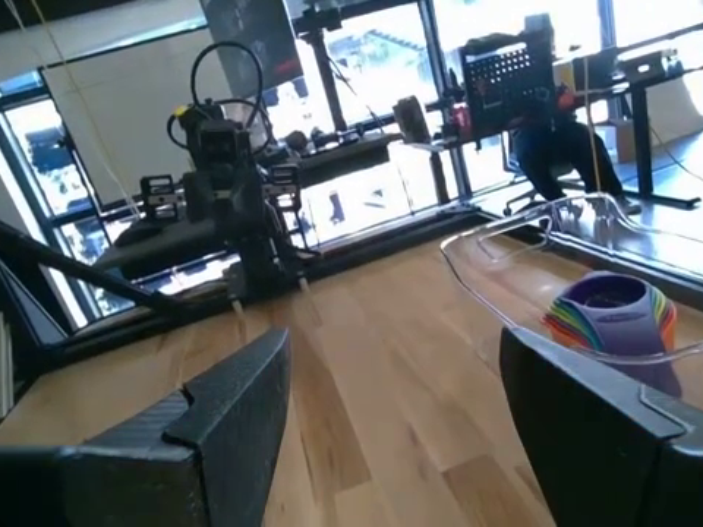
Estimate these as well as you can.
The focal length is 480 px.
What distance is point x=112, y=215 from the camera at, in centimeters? 306.1cm
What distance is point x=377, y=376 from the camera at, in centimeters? 45.9cm
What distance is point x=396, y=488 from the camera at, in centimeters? 32.4cm
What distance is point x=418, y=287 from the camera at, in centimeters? 63.2cm
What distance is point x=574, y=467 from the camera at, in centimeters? 7.7cm
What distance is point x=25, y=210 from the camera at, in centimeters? 329.1cm
